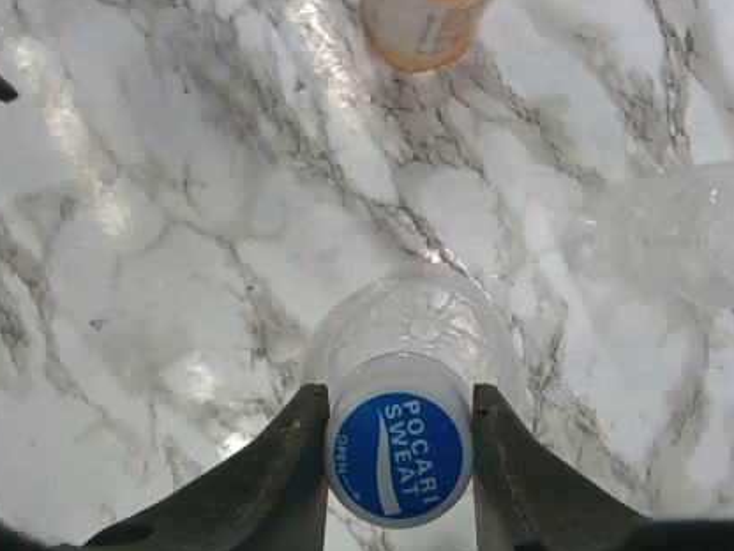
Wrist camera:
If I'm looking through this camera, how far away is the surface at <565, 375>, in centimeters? Maybe 42.9 cm.
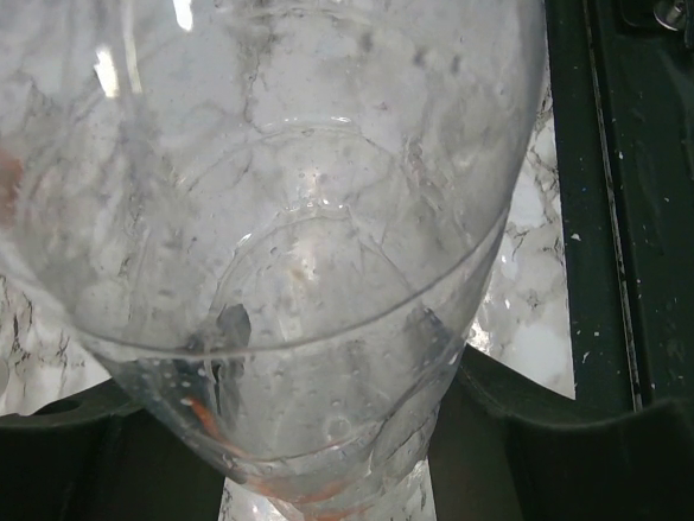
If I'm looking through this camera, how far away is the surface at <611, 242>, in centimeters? Maybe 26.9 cm.
